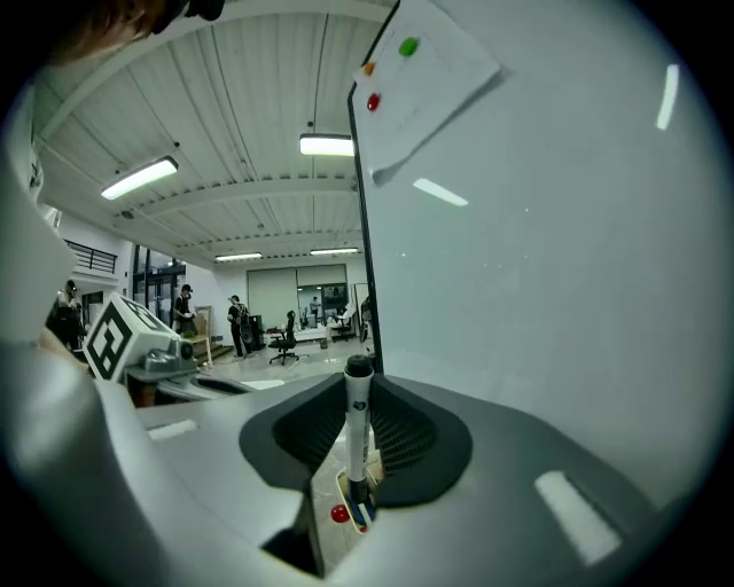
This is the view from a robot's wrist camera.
Operator: the camera and the spot at column 219, row 253 less than 6.9 meters apart? True or false?
Robot: True
Operator: Quick one: depth of the spot at column 247, row 274? In m, please.
Robot: About 3.96 meters from the camera.
Operator: Let me know the depth of the spot at column 278, row 251. In m, please.
Robot: Its depth is about 3.85 meters.
Operator: Is the spot at column 260, row 312 more in the foreground than the spot at column 382, row 220? True or false?
Robot: False
